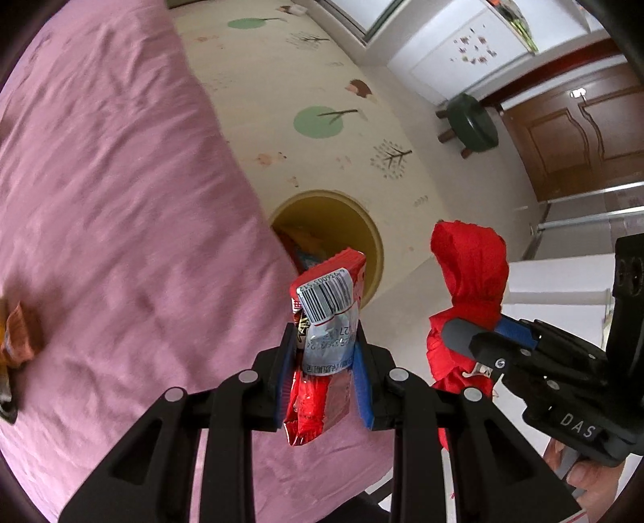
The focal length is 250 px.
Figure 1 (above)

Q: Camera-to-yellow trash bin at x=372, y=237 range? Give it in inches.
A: 22.5
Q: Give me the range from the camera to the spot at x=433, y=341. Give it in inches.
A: 5.2
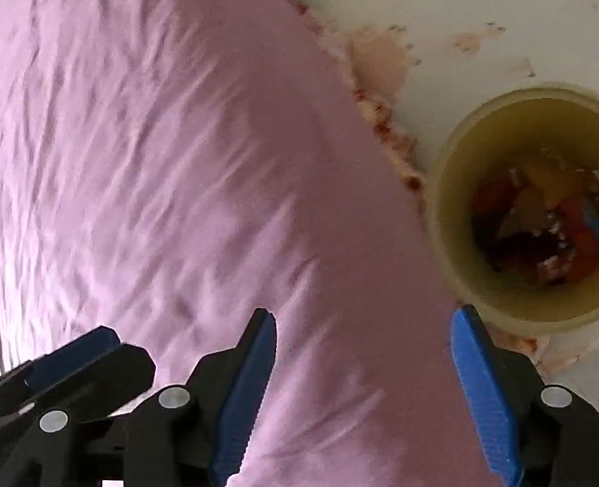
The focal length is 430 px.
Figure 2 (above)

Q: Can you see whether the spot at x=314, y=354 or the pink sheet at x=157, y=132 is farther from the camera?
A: pink sheet at x=157, y=132
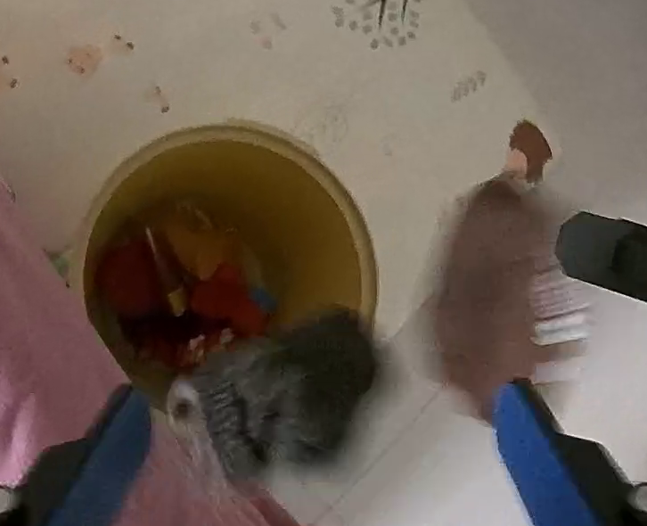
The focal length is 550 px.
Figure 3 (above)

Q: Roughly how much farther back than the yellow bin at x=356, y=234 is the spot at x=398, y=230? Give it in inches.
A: 13.3
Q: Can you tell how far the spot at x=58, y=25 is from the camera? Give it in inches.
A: 26.4
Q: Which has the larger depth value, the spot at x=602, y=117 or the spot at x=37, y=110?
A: spot at x=602, y=117
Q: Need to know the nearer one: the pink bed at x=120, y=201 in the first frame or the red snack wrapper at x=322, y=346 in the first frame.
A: red snack wrapper
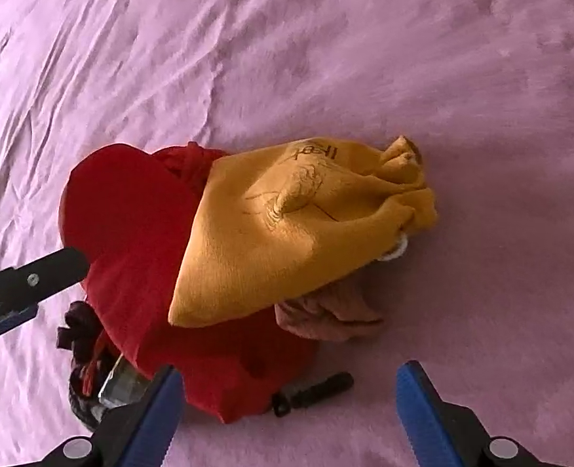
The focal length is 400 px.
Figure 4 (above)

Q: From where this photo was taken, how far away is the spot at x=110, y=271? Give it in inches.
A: 9.4
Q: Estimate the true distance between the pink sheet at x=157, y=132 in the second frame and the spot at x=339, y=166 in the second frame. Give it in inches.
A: 6.9
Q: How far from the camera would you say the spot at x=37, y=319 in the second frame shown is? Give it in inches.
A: 22.0
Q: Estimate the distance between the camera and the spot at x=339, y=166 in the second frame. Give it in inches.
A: 13.8
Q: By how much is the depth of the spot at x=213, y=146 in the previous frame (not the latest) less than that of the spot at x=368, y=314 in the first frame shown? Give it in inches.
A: 14.9
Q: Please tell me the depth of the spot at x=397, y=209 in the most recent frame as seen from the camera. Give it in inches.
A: 7.3
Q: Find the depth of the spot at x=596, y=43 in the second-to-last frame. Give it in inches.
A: 45.0
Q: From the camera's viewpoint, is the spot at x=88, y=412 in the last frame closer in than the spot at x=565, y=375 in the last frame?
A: No.
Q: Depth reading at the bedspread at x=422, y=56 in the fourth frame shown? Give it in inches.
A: 9.4
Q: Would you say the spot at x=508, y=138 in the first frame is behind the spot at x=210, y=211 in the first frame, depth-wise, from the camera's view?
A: Yes.
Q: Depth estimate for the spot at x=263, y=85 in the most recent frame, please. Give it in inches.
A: 11.2
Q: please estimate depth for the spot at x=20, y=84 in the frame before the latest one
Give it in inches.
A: 25.5
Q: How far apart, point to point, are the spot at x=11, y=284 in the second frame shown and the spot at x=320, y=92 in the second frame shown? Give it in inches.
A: 25.2
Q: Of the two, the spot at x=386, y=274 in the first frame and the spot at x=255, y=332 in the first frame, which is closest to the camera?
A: spot at x=255, y=332 in the first frame
